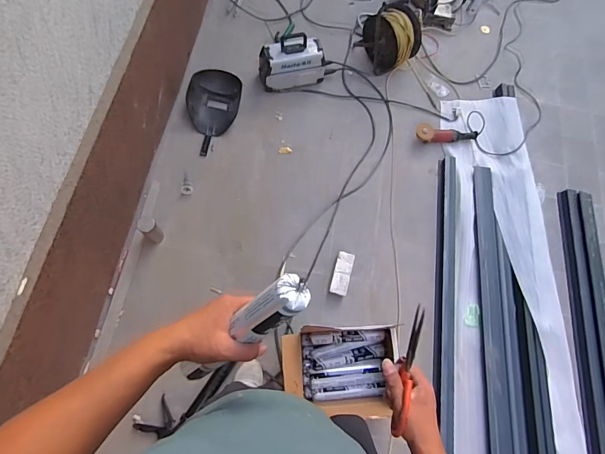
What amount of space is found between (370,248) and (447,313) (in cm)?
42.2

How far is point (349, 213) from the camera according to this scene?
65.75 inches

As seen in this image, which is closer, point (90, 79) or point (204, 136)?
point (90, 79)

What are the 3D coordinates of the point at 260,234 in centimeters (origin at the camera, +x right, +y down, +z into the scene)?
(-18.1, 3.2, 159.9)

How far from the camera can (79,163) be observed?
1088 mm

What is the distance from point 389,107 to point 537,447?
5.230 ft

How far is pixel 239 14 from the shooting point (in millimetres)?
1897

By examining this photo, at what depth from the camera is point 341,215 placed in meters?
1.663

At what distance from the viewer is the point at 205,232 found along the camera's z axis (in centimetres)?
156.8

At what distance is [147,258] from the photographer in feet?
4.985

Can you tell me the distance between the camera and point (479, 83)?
6.414 ft

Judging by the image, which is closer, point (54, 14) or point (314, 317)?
point (54, 14)

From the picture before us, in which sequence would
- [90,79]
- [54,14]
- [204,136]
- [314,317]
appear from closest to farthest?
[54,14], [90,79], [314,317], [204,136]

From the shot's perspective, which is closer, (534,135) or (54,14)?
(54,14)

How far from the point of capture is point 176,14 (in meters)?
1.510

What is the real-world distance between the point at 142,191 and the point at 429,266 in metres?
1.288

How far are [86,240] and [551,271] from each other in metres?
1.876

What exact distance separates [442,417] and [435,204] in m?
0.901

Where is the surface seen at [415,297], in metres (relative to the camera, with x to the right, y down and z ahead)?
(0.490, 0.303, 1.565)

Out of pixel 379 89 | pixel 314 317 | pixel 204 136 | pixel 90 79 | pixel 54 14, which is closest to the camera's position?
pixel 54 14

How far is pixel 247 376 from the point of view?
1.392 meters

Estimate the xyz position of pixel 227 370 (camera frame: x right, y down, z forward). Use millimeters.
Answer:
(-279, 535, 1385)

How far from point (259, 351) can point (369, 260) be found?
46.23 inches
